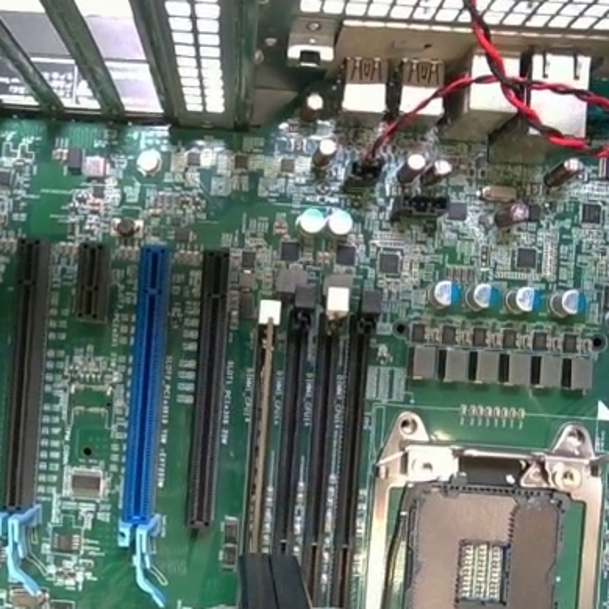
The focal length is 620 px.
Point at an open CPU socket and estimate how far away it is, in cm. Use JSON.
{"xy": [489, 553], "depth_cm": 20.6}
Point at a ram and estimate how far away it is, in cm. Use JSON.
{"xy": [266, 427], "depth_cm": 20.7}
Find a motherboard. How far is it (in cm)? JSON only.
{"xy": [86, 584], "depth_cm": 20.9}
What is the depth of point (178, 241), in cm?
20.9
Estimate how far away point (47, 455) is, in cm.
21.0
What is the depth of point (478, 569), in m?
0.206
